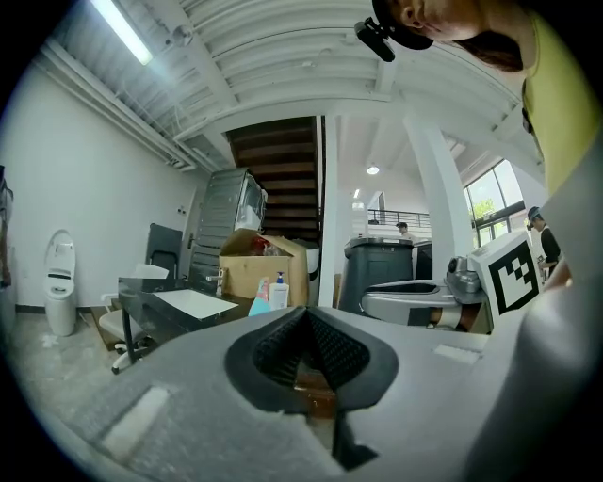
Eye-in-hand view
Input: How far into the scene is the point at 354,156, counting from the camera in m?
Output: 4.90 metres
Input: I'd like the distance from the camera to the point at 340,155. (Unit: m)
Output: 4.99 metres
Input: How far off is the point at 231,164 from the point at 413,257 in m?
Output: 2.81 metres
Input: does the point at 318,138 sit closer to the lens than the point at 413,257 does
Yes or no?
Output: No
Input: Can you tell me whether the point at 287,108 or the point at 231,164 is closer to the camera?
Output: The point at 287,108
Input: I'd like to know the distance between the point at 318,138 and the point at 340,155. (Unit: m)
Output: 4.00 metres
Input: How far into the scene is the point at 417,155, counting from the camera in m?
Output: 0.97 metres
